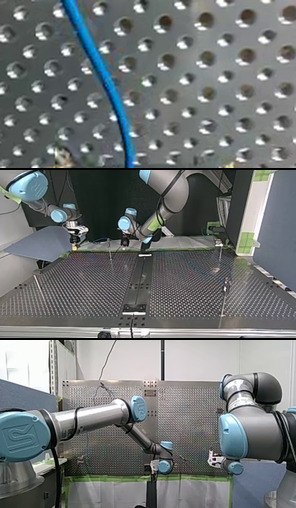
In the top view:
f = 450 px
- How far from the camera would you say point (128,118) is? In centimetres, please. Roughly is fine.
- Judging by eye, point (128,118) is 25 cm from the camera.
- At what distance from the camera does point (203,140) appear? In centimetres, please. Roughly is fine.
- Relative to the camera, point (203,140) sits at a depth of 25 cm.
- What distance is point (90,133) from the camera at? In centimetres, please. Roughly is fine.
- Seen from the camera, point (90,133) lies at a depth of 25 cm.
